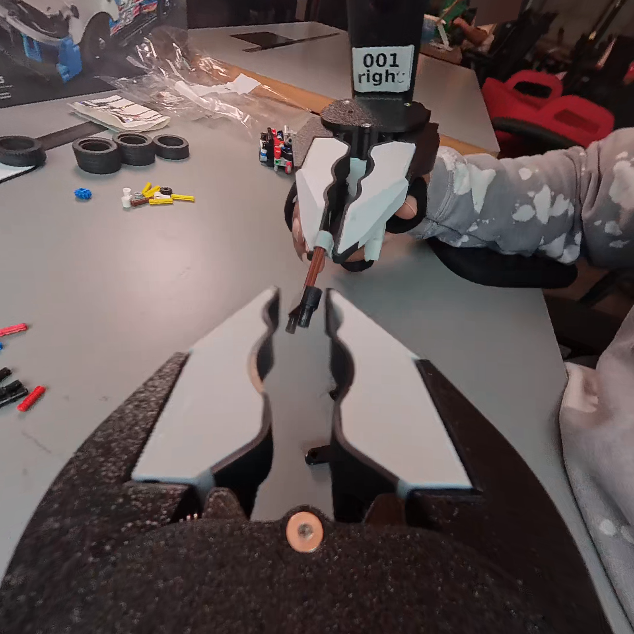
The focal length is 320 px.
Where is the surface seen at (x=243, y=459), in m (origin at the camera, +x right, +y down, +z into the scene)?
(-0.016, 0.030, 0.066)

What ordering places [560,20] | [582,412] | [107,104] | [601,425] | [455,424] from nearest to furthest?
[455,424], [601,425], [582,412], [107,104], [560,20]

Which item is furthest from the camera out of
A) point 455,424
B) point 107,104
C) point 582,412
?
point 107,104

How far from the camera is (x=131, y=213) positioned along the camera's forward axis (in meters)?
0.312

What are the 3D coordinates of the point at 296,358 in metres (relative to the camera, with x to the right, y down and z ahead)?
(-0.016, 0.032, 0.239)

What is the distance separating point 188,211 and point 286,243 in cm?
11.1

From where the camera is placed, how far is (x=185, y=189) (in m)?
0.363

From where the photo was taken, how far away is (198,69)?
57.5 cm

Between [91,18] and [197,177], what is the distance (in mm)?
304

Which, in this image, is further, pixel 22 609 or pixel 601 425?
pixel 601 425

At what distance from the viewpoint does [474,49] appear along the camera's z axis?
3.033 m

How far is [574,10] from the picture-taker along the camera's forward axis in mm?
4484

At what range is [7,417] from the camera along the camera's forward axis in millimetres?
167

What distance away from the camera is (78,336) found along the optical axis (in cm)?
21.0

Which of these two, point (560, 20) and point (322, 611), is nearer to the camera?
point (322, 611)

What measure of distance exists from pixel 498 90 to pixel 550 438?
1.118 meters

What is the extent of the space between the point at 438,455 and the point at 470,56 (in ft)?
13.113

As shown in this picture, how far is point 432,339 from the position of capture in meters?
0.285

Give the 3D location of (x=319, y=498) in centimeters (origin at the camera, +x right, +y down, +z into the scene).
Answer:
(0.1, 10.2, 17.6)

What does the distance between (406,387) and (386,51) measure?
23.0 cm

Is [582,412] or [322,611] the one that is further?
[582,412]

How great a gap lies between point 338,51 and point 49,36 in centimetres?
89.1

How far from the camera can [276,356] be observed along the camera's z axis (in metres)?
0.236
